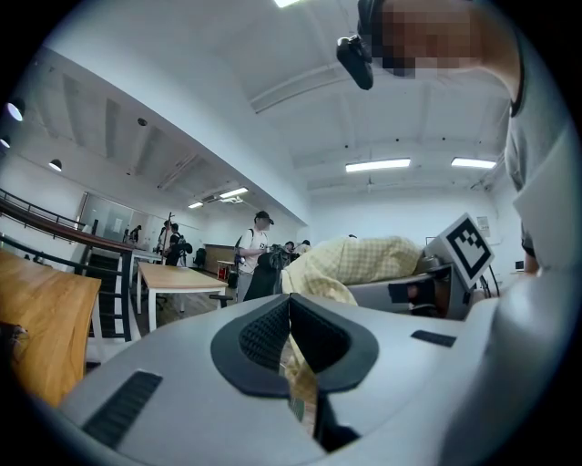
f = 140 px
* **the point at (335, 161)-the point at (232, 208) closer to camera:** the point at (335, 161)
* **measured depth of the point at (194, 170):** 10.8 ft
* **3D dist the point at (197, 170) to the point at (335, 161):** 12.3 ft
